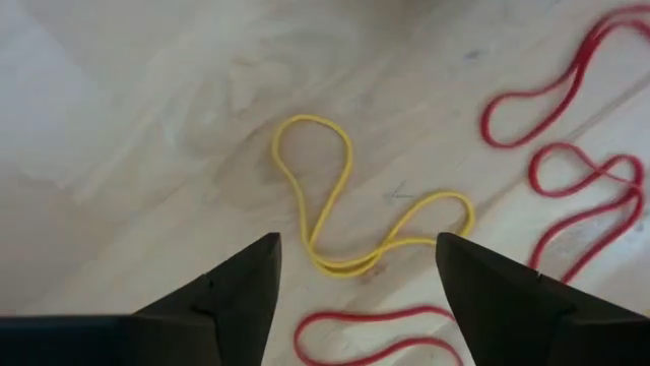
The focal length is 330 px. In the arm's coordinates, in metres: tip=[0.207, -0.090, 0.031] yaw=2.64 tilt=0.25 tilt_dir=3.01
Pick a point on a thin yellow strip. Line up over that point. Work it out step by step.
Thin yellow strip: at (337, 268)
Spot straight below the gripper: (326, 202)
Offset right in the picture ≈ 0.005 m
Offset up in the picture ≈ -0.035 m
Picture right, in the arm's axes = (cos(yaw), sin(yaw)) = (cos(2.64), sin(2.64)) = (-0.877, 0.481)
Picture up, in the arm's axes = (-sin(yaw), cos(yaw)) = (-0.481, -0.877)
Move = offset right × picture right + offset up × picture up = 0.005 × (-0.877, 0.481) + (-0.035) × (-0.481, -0.877) = (0.012, 0.033) m
Target = tip + move = (0.207, -0.090) + (0.012, 0.033) = (0.219, -0.057) m
Distance to move = √(0.012² + 0.033²) = 0.035 m
Lined up before moving (within 0.02 m)? 0.035 ≥ 0.02, so no
